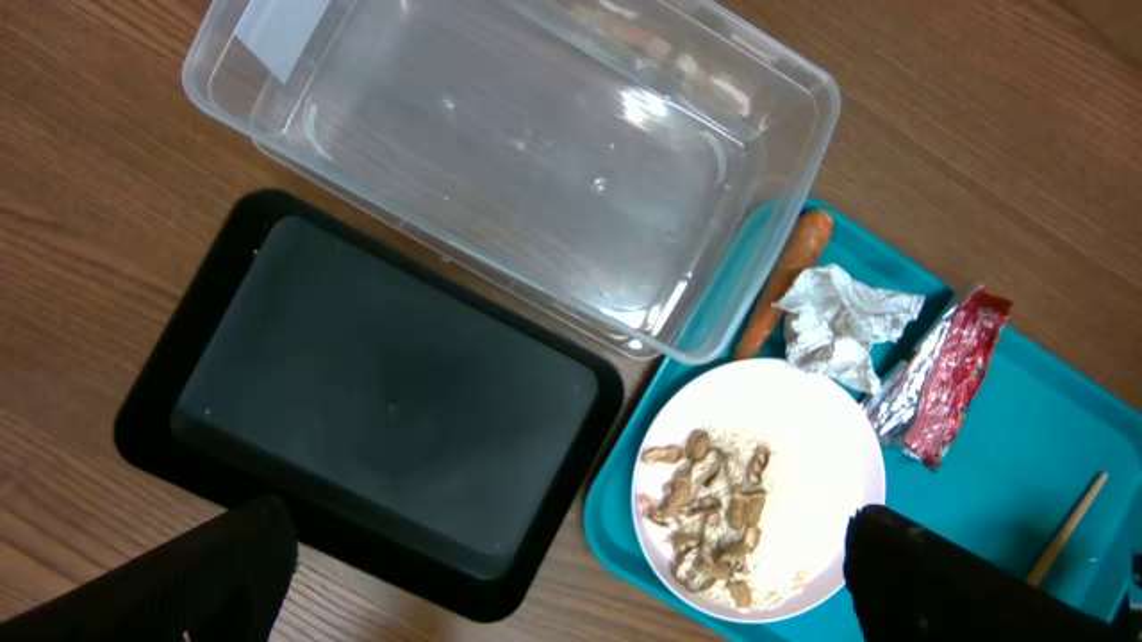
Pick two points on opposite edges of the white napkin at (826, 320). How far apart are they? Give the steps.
True size ~ 7.8 cm
Edges: (777, 302), (883, 341)
Size in the image = sqrt((883 - 777)**2 + (341 - 302)**2) = 113 px
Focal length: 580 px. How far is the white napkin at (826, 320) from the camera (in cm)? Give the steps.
Depth = focal length * true size / size in the image = 580 * 7.8 / 113 = 40.0 cm
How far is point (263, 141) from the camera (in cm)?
32.2
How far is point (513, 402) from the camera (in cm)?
40.1
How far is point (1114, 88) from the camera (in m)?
0.466
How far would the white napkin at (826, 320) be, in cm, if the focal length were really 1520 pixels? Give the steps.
Depth = focal length * true size / size in the image = 1520 * 7.8 / 113 = 104.9 cm
